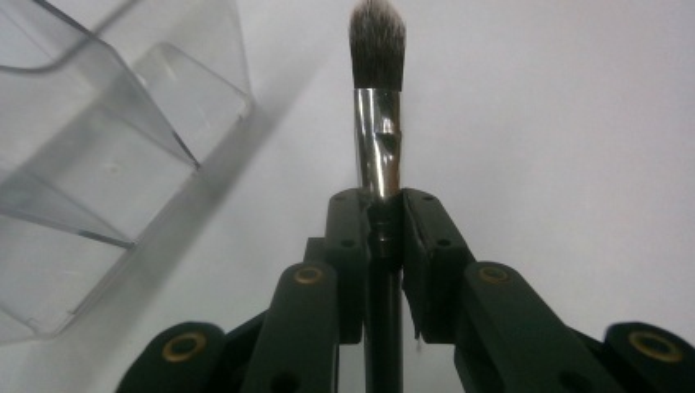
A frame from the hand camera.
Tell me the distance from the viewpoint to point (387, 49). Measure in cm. 8.0 cm
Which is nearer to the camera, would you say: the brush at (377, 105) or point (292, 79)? the brush at (377, 105)
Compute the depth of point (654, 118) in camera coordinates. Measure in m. 0.202 m
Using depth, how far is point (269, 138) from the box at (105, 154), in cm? 6.7 cm
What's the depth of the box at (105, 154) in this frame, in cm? 14.5 cm
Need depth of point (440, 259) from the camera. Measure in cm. 6.7 cm
